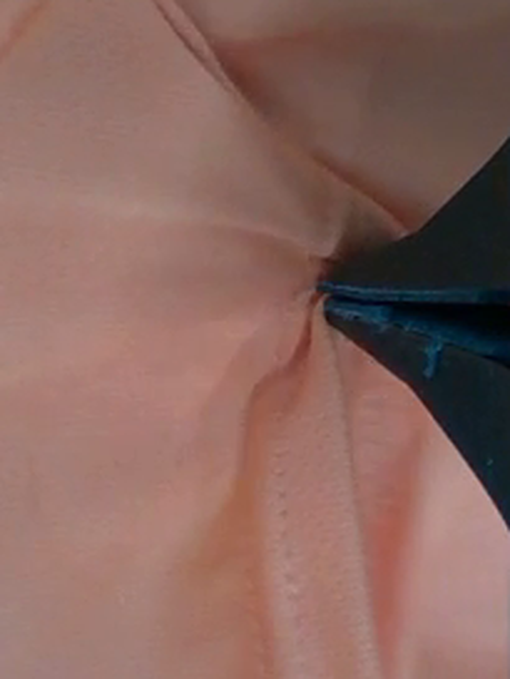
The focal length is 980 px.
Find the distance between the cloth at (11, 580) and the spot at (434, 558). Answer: 7 centimeters
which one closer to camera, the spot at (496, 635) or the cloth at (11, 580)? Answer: The cloth at (11, 580)
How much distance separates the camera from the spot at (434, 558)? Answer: 16 centimeters
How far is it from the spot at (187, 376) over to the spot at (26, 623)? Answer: 4 centimeters
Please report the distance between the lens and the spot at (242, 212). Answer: 14 centimeters
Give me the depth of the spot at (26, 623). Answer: 14 centimeters
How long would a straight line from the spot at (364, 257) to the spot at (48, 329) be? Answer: 5 centimeters
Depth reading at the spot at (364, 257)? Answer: 13 centimeters
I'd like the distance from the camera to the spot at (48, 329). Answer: 14 centimeters
